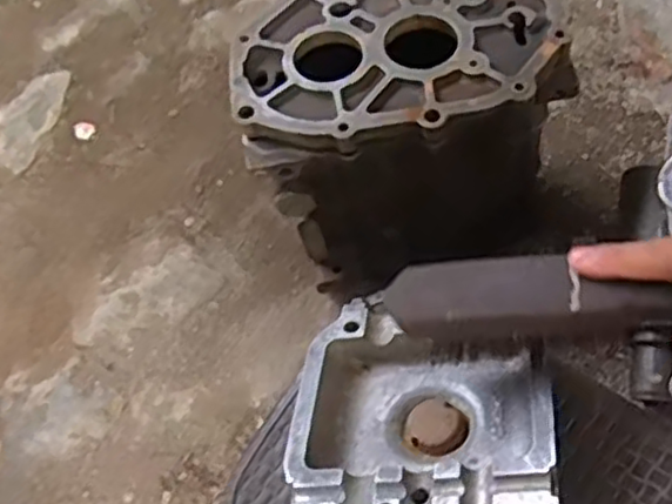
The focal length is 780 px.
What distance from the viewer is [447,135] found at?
23.68 inches

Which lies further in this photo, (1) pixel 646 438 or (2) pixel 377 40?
(2) pixel 377 40

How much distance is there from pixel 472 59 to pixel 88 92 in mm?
567

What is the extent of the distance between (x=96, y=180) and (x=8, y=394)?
261 mm

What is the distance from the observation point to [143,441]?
0.796 meters

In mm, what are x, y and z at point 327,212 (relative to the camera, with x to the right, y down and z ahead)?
(-6, -35, 695)

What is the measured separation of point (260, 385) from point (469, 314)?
46.7 centimetres

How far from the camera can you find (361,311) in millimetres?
455

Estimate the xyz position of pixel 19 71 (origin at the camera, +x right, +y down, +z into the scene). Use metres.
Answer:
(-0.389, -0.223, 1.041)

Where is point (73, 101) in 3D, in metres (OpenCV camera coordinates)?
(-0.315, -0.181, 1.007)

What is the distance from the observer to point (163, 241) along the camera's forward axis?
888mm

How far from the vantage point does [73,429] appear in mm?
811

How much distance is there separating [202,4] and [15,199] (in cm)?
33.4

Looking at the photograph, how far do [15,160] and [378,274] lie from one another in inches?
18.89

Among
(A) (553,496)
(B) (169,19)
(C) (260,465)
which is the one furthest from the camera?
(B) (169,19)

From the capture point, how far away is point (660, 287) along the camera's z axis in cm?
33.9

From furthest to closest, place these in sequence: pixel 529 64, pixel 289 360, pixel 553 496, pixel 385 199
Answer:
1. pixel 289 360
2. pixel 385 199
3. pixel 529 64
4. pixel 553 496

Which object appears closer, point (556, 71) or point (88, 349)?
point (556, 71)

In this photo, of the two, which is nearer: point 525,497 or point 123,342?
point 525,497

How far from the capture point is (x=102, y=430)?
807 mm

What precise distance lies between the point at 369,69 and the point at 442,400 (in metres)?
0.306

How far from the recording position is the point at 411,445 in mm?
414

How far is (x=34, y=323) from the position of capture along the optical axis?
877 mm
